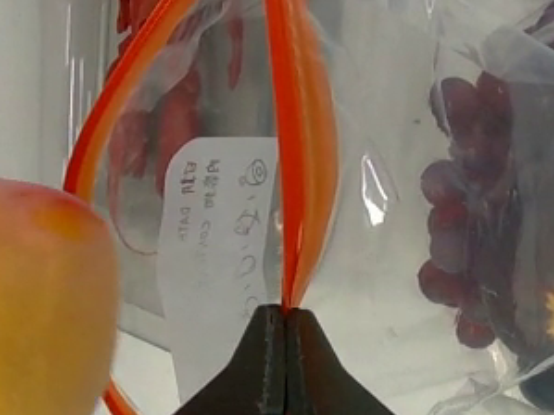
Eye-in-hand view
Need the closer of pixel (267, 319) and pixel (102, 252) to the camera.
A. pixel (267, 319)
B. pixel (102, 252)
A.
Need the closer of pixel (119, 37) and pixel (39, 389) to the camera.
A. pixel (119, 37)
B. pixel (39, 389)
B.
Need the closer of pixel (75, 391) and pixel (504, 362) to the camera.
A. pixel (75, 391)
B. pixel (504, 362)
A.
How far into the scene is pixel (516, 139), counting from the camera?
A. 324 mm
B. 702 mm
A.
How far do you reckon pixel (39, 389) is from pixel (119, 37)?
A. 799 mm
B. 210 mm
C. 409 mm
C.
